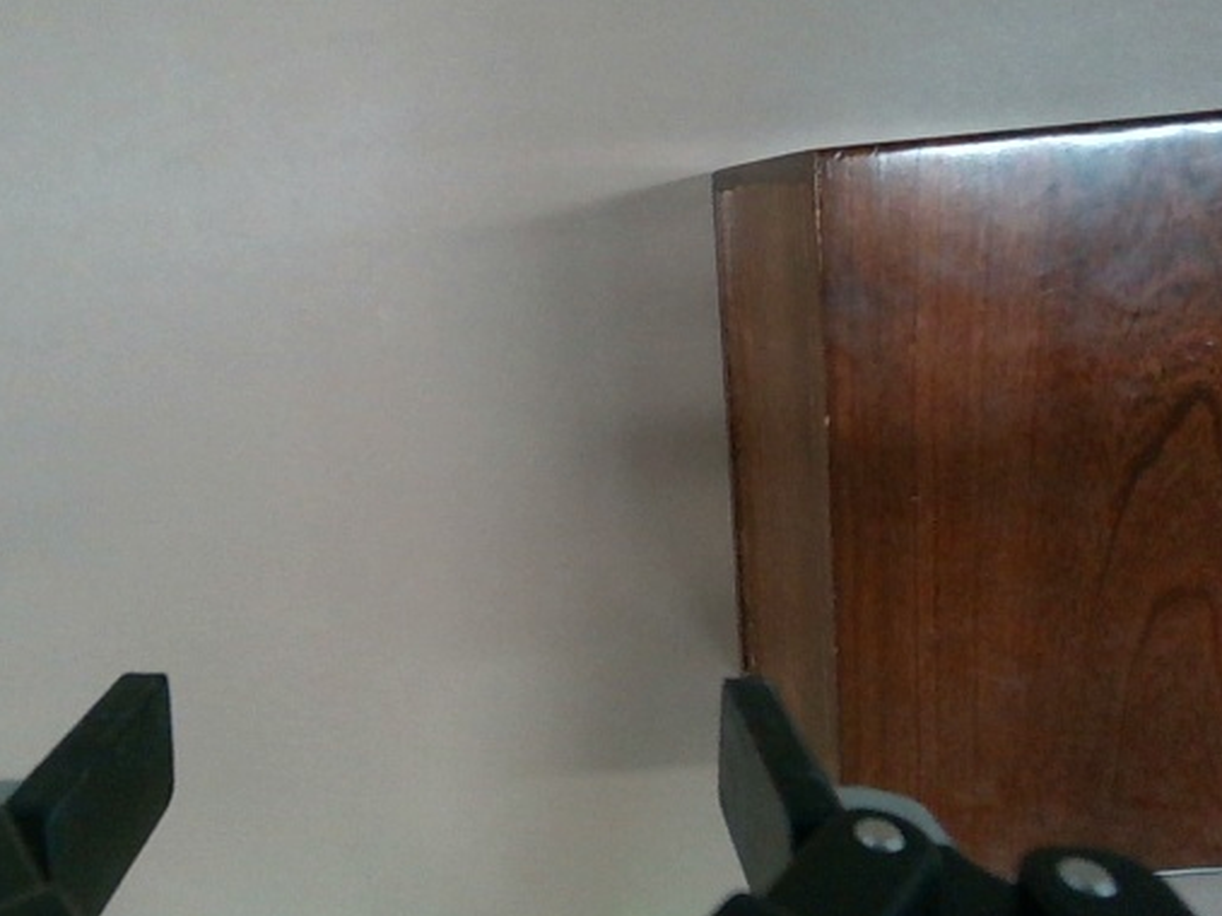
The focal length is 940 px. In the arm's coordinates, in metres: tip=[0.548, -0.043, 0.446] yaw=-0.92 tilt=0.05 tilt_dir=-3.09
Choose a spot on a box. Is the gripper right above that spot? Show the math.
Box: pixel (1027, 512)
Going straight down, the gripper lands at: (508, 380)
Error right in the picture ≈ 0.230 m
Error up in the picture ≈ -0.033 m
Picture right, in the arm's axes = (cos(yaw), sin(yaw)) = (cos(-0.92), sin(-0.92)) = (0.606, -0.796)
Picture up, in the arm's axes = (-sin(yaw), cos(yaw)) = (0.796, 0.606)
Move = error right × picture right + error up × picture up = 0.230 × (0.606, -0.796) + (-0.033) × (0.796, 0.606) = (0.113, -0.203) m
Goal = tip + move = (0.548, -0.043) + (0.113, -0.203) = (0.661, -0.246) m
Distance to move = √(0.113² + (-0.203)²) = 0.232 m
Lined up (within 0.02 m)? 0.232 ≥ 0.02, so no
